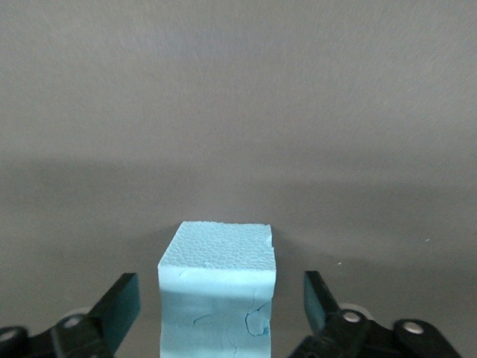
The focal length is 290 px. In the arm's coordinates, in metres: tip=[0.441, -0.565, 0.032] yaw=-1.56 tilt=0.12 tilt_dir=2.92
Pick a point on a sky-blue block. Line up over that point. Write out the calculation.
Sky-blue block: pixel (218, 268)
Going straight down, the gripper lands at: (222, 291)
Error right in the picture ≈ 0.001 m
Error up in the picture ≈ 0.027 m
Picture right, in the arm's axes = (cos(yaw), sin(yaw)) = (cos(-1.56), sin(-1.56)) = (0.011, -1.000)
Picture up, in the arm's axes = (-sin(yaw), cos(yaw)) = (1.000, 0.011)
Move = error right * picture right + error up * picture up = 0.001 * (0.011, -1.000) + 0.027 * (1.000, 0.011) = (0.027, -0.001) m
Goal = tip + move = (0.441, -0.565) + (0.027, -0.001) = (0.468, -0.566) m
Length of the move = sqrt(0.027^2 + (-0.001)^2) = 0.027 m
Lined up to begin with (within 0.02 m)? 0.027 >= 0.02, so no
